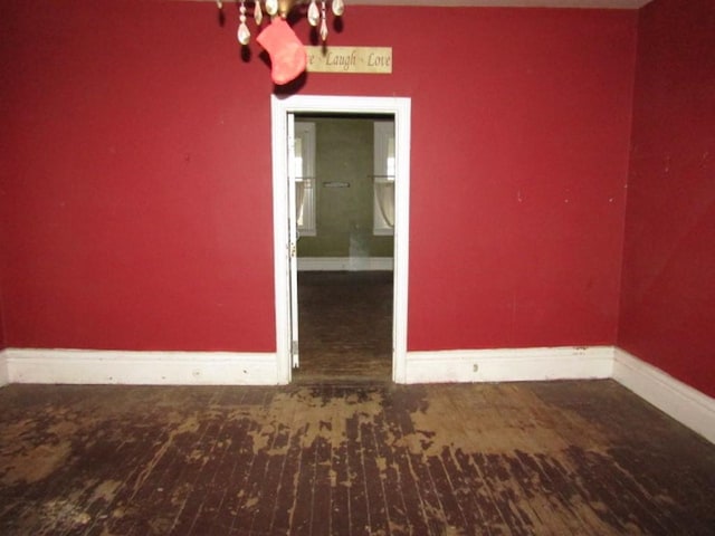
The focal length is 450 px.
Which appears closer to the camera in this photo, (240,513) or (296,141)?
(240,513)

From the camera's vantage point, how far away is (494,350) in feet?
11.3

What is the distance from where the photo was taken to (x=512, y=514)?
6.55ft

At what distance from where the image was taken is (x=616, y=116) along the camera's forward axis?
3262 mm

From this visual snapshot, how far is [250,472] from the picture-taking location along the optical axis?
230 cm

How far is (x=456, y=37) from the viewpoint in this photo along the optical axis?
314 cm

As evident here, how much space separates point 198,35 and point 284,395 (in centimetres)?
254

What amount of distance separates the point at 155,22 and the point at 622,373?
4.13 metres

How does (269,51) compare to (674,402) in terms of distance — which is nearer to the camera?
(269,51)

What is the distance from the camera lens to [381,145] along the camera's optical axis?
839 cm

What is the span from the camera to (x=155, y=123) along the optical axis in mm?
3133

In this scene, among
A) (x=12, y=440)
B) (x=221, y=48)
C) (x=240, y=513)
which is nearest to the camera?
(x=240, y=513)

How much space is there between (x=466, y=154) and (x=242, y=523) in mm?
2631

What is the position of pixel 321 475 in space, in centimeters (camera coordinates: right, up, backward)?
(-18, -104, -228)

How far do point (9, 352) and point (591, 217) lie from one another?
14.4 ft

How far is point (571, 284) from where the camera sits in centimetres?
341

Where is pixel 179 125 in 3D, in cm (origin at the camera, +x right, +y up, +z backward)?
(-123, 98, -314)

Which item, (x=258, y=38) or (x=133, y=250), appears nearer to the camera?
(x=258, y=38)

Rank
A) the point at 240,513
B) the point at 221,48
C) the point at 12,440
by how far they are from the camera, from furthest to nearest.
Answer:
the point at 221,48
the point at 12,440
the point at 240,513

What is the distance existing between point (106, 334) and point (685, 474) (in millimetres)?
3679

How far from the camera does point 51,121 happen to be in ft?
10.2

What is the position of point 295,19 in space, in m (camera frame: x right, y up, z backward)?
(-0.42, 1.66, -3.04)

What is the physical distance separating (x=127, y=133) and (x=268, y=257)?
1280mm
